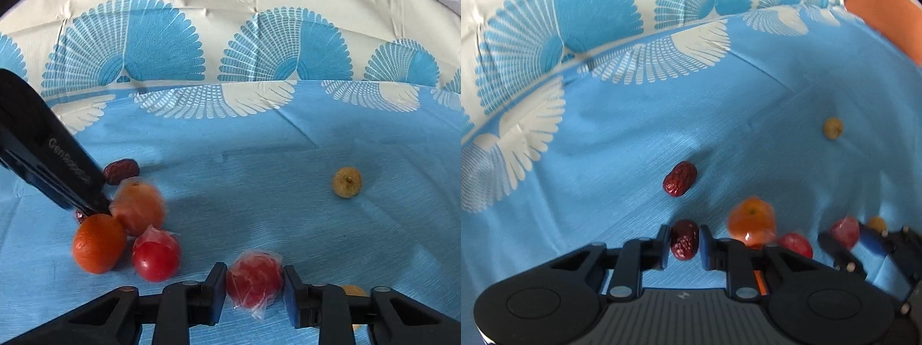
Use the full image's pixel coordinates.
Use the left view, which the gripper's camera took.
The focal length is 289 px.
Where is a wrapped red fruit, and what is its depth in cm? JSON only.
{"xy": [254, 282], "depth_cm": 12.1}
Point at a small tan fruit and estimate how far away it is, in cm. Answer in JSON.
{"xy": [347, 182], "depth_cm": 22.7}
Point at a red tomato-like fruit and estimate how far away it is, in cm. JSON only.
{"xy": [157, 256], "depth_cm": 14.7}
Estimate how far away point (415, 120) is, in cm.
40.1
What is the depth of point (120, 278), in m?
0.153
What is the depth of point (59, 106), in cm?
36.2
